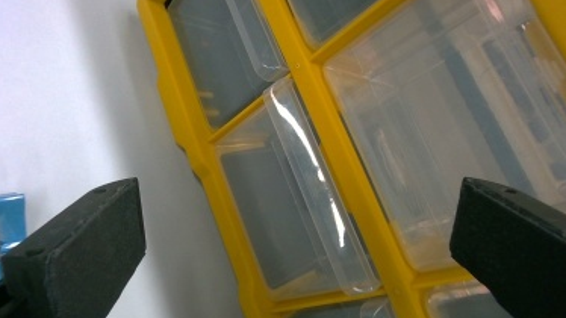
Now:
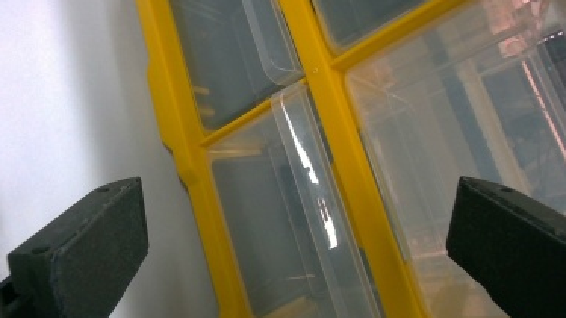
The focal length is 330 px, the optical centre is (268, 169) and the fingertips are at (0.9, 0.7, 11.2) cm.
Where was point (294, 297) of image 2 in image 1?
[305, 271]
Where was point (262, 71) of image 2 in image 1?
[254, 72]
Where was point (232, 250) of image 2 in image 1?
[245, 233]
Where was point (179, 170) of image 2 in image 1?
[192, 165]
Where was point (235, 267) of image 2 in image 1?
[249, 247]
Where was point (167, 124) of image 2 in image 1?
[178, 127]
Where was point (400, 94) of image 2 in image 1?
[382, 78]
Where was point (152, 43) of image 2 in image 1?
[159, 57]
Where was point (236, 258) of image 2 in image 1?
[250, 239]
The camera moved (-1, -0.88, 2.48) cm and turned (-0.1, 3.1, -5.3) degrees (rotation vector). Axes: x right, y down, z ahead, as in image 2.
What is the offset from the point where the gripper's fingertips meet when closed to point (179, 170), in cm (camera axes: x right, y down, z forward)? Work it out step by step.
Same point in image 1: (192, 165)
Lens distortion: small, but the parallax is too slight for a reliable depth
Estimated depth: about 20.1 cm
Right of the camera = (x - centre x) * depth / focal length = (179 - 268) * 20.1 / 330 = -5.4 cm
Down from the camera = (y - centre y) * depth / focal length = (170 - 169) * 20.1 / 330 = 0.1 cm
Offset = (right, down, depth) - fingertips = (-5.4, 0.1, 20.1) - (0.9, 0.7, 11.2) = (-6.3, -0.6, 8.9) cm
Is that point where the fingertips would close? no
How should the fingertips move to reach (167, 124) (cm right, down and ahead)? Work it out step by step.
Same point in image 1: (178, 127)
Lens distortion: small
Corrected for the turn = (178, 127) rotated by (0.1, -3.1, 5.3) degrees = (163, 117)
Parallax in y = 117 - 124 = -7 px, too small to triangulate
Estimated depth: about 20.6 cm
Right of the camera = (x - centre x) * depth / focal length = (167 - 268) * 20.6 / 330 = -6.3 cm
Down from the camera = (y - centre y) * depth / focal length = (124 - 169) * 20.6 / 330 = -2.8 cm
Offset = (right, down, depth) - fingertips = (-6.3, -2.8, 20.6) - (0.9, 0.7, 11.2) = (-7.2, -3.5, 9.4) cm
Is that point where the fingertips would close? no
